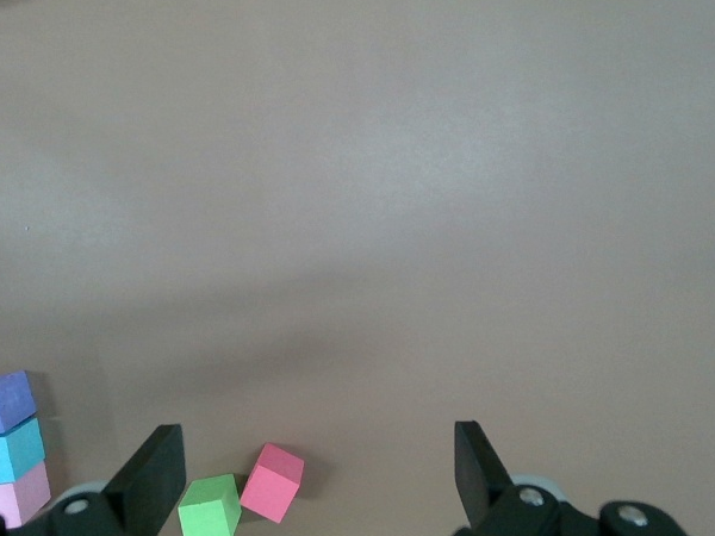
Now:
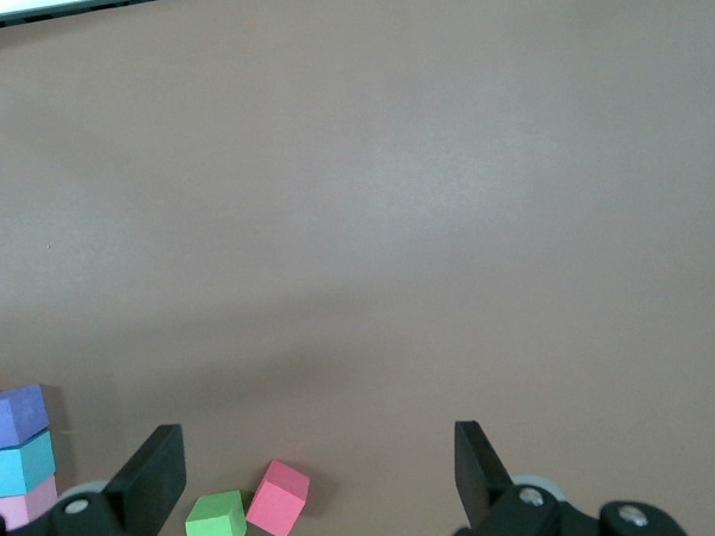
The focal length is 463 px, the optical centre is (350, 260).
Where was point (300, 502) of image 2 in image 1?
[294, 485]
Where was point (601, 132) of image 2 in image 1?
[604, 100]
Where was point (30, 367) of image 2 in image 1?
[14, 353]
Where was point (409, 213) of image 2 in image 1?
[402, 188]
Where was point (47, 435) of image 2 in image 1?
[34, 422]
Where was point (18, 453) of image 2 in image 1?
[4, 441]
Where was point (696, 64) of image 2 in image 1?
[707, 25]
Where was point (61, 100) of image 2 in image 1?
[32, 73]
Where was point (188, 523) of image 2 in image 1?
[181, 508]
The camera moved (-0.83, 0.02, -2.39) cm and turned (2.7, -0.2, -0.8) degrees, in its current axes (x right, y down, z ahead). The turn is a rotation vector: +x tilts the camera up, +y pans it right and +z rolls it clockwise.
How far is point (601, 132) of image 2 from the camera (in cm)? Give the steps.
In image 1: (604, 100)
Lens distortion: small
Without the rotation = (604, 100) rotated by (-2.7, 0.2, 0.8) degrees = (604, 127)
Parallax in y = 127 − 132 = -5 px, too small to triangulate
Depth by eye ≈ 61.2 cm
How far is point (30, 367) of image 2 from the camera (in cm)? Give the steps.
In image 1: (14, 353)
Lens distortion: small
Without the rotation = (14, 353) rotated by (-2.7, 0.2, 0.8) degrees = (12, 371)
Parallax in x = 12 − 30 = -18 px
Pixels from centre = 12 − 350 = -338 px
Depth = (focal length × move right − pixels from centre × move ahead) / parallax = (463 × (-0.83) − (-338) × (-2.39)) / (-18) = (-384.29 − 807.82) / (-18) = -1192.11 / (-18) = 66.2 cm
